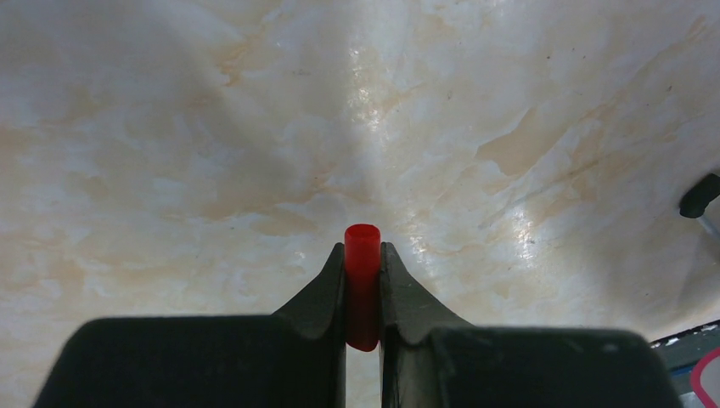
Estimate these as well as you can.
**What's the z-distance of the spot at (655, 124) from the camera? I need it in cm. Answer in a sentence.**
The range from the camera to the spot at (655, 124) is 17.0 cm.

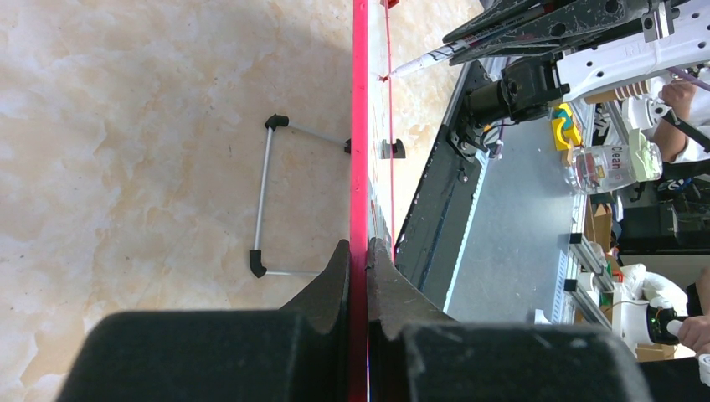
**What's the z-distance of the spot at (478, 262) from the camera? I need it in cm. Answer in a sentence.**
The range from the camera to the spot at (478, 262) is 58.2 cm.

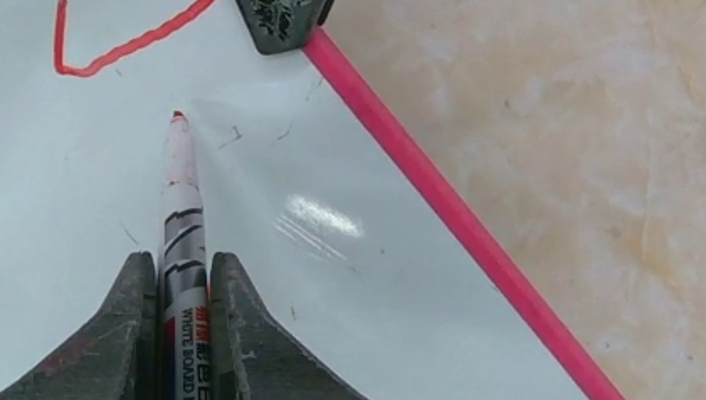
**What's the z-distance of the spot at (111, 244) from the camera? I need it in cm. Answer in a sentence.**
The range from the camera to the spot at (111, 244) is 22.2 cm.

